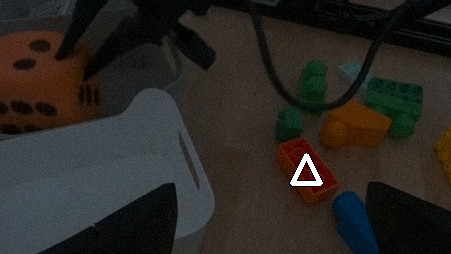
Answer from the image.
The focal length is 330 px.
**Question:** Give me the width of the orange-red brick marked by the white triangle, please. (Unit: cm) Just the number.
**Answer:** 3.8

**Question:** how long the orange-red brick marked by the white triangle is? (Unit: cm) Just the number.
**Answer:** 6.7

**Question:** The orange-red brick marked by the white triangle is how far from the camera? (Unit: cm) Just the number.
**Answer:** 31.3

